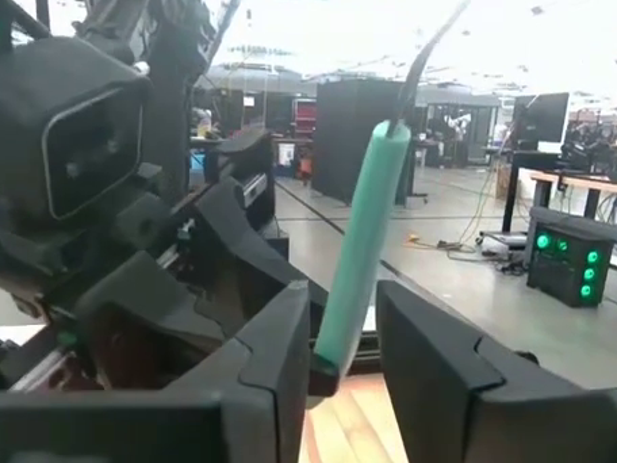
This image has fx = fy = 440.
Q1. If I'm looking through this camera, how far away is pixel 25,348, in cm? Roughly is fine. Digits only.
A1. 14

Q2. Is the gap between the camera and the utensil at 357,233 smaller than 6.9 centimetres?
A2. No.

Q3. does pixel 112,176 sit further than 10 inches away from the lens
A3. No.

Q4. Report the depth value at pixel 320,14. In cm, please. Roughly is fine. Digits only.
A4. 501

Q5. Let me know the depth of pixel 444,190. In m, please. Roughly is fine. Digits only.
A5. 5.29

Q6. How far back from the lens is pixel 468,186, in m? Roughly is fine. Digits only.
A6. 5.21

